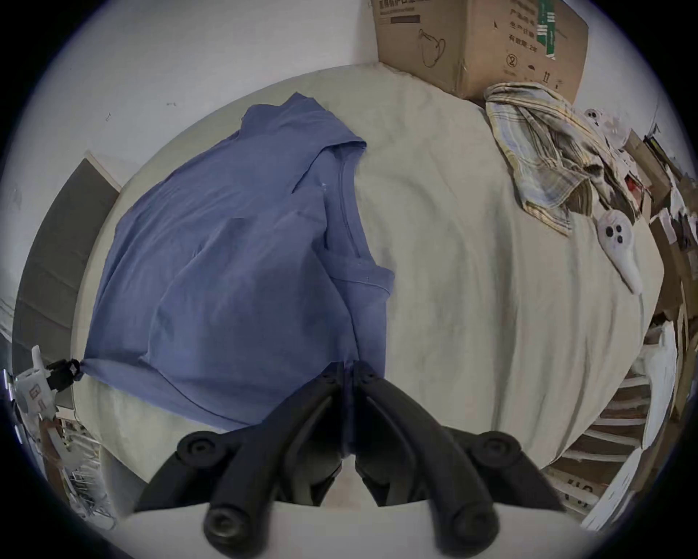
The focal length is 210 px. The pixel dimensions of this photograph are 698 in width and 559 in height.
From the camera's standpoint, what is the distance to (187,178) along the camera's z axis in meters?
0.30

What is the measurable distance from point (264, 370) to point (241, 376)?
23 millimetres

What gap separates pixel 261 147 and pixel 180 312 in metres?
0.27

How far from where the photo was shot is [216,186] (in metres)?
0.25

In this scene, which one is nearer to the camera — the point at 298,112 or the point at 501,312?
the point at 501,312

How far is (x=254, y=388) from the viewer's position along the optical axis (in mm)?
138

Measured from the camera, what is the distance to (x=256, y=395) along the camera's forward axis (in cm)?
13.8

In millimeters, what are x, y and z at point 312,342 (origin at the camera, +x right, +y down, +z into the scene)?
(-27, 46, 147)

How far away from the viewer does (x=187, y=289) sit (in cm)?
17.2

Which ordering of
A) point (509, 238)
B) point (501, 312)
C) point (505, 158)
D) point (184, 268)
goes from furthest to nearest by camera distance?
point (505, 158)
point (184, 268)
point (509, 238)
point (501, 312)

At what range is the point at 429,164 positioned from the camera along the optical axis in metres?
0.20

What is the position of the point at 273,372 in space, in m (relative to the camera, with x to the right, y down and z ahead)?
(-0.057, 0.071, 0.141)

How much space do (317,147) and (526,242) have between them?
0.28 meters

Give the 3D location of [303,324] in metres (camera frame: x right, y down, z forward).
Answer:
(-0.034, 0.034, 0.152)

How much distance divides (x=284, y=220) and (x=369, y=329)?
12.5 cm

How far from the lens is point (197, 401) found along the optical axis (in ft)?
0.45

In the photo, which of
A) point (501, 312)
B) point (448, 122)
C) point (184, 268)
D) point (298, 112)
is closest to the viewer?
point (501, 312)

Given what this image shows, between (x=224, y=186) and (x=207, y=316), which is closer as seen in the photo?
(x=207, y=316)

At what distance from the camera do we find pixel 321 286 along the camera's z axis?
0.518 feet

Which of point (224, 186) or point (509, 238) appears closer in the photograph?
point (509, 238)

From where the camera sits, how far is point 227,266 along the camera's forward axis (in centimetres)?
17.8

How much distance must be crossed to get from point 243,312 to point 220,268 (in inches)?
2.26

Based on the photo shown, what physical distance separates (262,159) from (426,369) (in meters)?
0.32
